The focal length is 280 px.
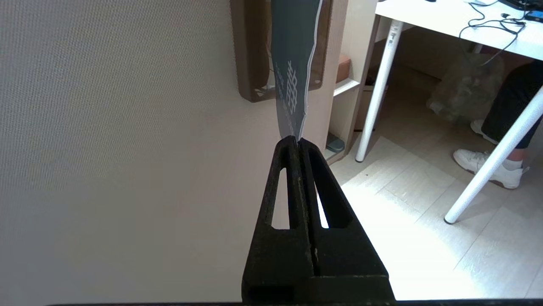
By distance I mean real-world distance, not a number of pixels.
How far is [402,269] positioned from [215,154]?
1.011 meters

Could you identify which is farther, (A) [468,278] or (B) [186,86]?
(A) [468,278]

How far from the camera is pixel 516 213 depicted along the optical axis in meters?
1.178

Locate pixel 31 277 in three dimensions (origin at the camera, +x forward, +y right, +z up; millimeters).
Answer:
(278, -242, -116)

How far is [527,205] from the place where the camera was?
3.961ft

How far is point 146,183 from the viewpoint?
260 mm

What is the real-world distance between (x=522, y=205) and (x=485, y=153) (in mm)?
274

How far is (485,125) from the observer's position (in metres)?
1.214

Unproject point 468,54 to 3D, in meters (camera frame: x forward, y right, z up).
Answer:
(1.440, 1.054, 0.574)

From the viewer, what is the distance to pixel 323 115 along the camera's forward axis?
0.320 meters

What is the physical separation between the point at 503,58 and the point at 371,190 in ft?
3.165

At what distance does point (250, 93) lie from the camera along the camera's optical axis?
22.8 centimetres

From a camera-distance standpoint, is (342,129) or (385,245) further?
(342,129)

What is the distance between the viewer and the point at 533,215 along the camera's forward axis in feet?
3.851

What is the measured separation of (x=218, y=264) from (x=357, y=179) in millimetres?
1041

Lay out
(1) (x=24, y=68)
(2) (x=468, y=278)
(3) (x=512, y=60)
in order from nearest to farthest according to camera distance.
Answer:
(1) (x=24, y=68)
(2) (x=468, y=278)
(3) (x=512, y=60)

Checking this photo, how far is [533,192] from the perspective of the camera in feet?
4.125

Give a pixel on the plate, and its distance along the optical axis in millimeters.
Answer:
(250, 63), 211 millimeters
